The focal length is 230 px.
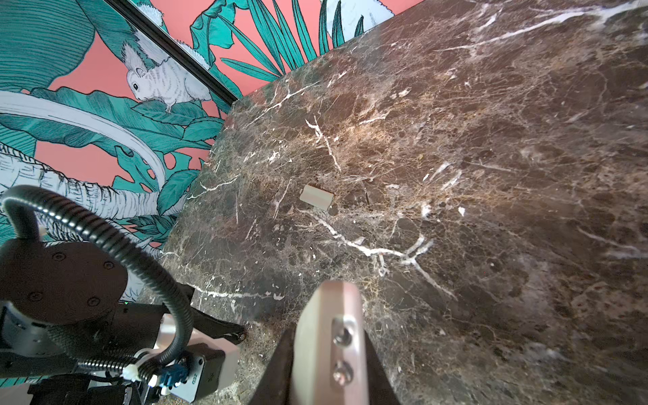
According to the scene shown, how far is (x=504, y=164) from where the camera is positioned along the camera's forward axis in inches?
7.68

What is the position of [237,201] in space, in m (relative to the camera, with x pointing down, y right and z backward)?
(-0.015, -0.178, -0.481)

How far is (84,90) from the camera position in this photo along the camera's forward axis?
0.58 m

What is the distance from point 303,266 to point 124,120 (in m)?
0.70

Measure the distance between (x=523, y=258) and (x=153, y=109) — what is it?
2.918 feet

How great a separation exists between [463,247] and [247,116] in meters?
0.63

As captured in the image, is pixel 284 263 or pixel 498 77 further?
pixel 284 263

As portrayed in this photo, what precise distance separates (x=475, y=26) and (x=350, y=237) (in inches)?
10.98

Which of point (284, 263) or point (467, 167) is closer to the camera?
point (467, 167)

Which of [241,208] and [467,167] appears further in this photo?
[241,208]

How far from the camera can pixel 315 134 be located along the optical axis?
0.40 metres

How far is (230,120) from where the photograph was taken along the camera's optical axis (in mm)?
736

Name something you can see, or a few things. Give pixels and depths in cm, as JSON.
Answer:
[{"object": "small flat grey cover plate", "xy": [316, 197], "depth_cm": 32.4}]

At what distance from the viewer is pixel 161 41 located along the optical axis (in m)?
0.67

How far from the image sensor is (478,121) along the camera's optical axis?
22.4 cm

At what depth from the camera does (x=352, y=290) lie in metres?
0.07

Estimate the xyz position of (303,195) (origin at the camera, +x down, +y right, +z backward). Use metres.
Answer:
(-0.019, -0.027, -0.344)

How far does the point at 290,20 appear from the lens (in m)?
0.51
